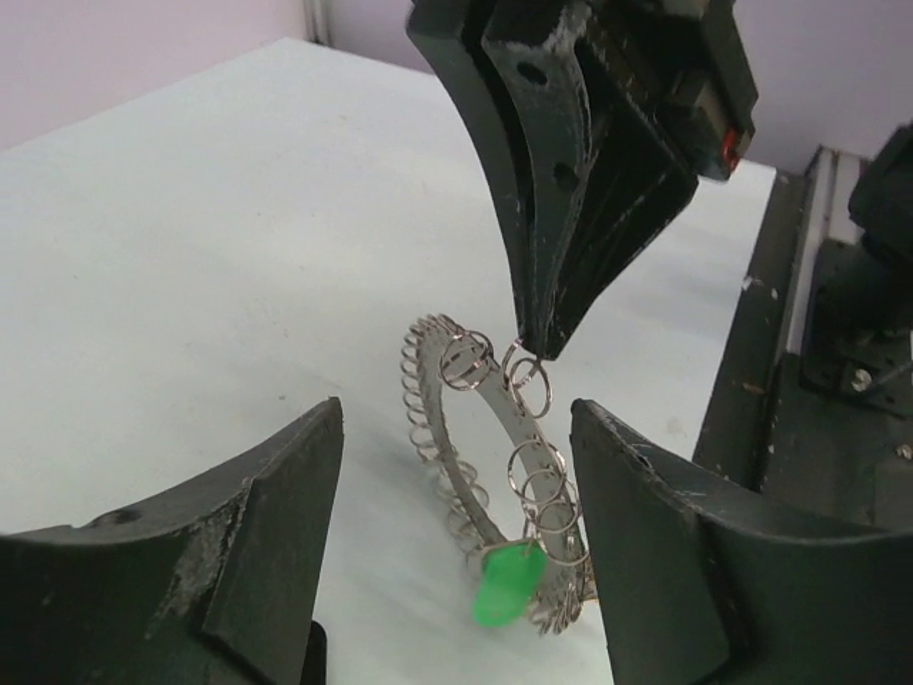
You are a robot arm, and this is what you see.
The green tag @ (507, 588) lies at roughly 22.5 cm from the camera.
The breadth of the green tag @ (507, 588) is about 2.3 cm.
